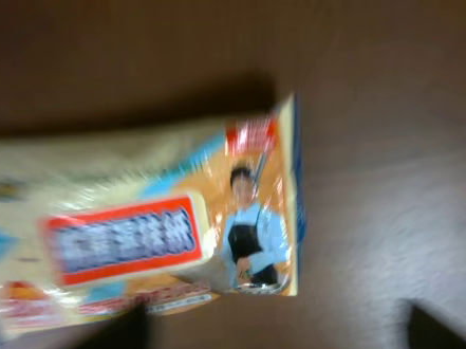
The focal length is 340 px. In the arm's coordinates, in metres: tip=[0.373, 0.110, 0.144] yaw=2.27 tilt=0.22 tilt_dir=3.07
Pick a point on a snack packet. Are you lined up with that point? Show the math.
Snack packet: pixel (100, 221)
Spot straight below the gripper: (247, 194)
Error right in the picture ≈ -0.087 m
Error up in the picture ≈ -0.013 m
Picture right, in the arm's axes = (cos(yaw), sin(yaw)) = (cos(2.27), sin(2.27)) = (-0.644, 0.765)
Picture up, in the arm's axes = (-sin(yaw), cos(yaw)) = (-0.765, -0.644)
Move = error right × picture right + error up × picture up = -0.087 × (-0.644, 0.765) + (-0.013) × (-0.765, -0.644) = (0.066, -0.058) m
Target = tip + move = (0.373, 0.110) + (0.066, -0.058) = (0.439, 0.052) m
Length of the move = √(0.066² + (-0.058)²) = 0.088 m
Lined up (within 0.02 m)? 0.088 ≥ 0.02, so no
